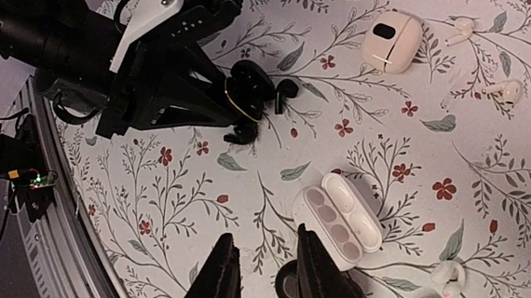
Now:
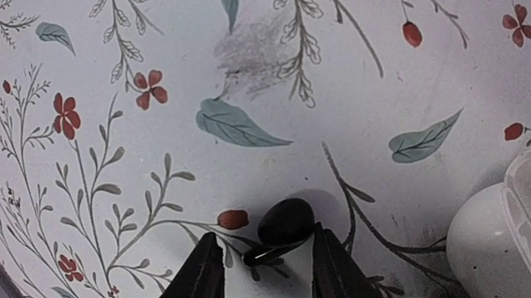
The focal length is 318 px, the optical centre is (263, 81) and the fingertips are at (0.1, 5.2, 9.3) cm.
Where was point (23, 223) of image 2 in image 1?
[125, 206]
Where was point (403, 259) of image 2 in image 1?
[284, 223]
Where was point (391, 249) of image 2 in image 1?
[279, 217]
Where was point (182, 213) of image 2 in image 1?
[204, 196]
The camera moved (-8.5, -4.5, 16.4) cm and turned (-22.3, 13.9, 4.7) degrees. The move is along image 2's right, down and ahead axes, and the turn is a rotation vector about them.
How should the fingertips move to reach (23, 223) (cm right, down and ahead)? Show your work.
In image 1: (125, 206)
Lens distortion: too large to triangulate
Depth ≈ 12.4 cm
Right of the camera ≈ -12.7 cm
Down from the camera ≈ 7.6 cm
From the fingertips = (right, down, depth) - fingertips = (-12.7, 7.6, 12.4) - (0.1, 5.2, 9.3) = (-12.8, 2.4, 3.1) cm
Is that point where the fingertips would close? no
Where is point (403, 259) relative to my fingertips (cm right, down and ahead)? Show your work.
In image 1: (284, 223)
Lens distortion: too large to triangulate
Depth ≈ 8.8 cm
Right of the camera ≈ 4.7 cm
Down from the camera ≈ 6.0 cm
From the fingertips = (right, down, depth) - fingertips = (4.7, 6.0, 8.8) - (0.1, 5.2, 9.3) = (4.6, 0.8, -0.5) cm
Is that point where the fingertips would close? maybe
